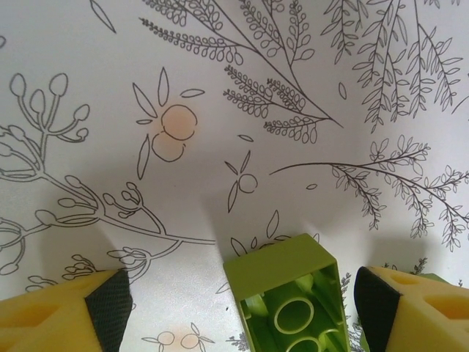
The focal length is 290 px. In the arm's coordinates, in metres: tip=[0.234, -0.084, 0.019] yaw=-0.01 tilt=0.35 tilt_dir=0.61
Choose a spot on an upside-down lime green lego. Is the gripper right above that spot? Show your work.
Upside-down lime green lego: pixel (289, 294)
Going straight down, the gripper lands at: (242, 280)
Gap right in the picture ≈ 0.012 m
Gap up in the picture ≈ 0.000 m
Picture right, in the arm's axes = (cos(yaw), sin(yaw)) = (cos(-0.01), sin(-0.01)) = (1.000, -0.010)
Picture up, in the arm's axes = (-sin(yaw), cos(yaw)) = (0.010, 1.000)
Move = gap right × picture right + gap up × picture up = 0.012 × (1.000, -0.010) + 0.000 × (0.010, 1.000) = (0.012, 0.000) m
Target = tip + move = (0.234, -0.084) + (0.012, 0.000) = (0.246, -0.084) m
Length of the move = √(0.012² + 0.000²) = 0.012 m
Lined up (within 0.02 m)? 0.012 < 0.02, so yes
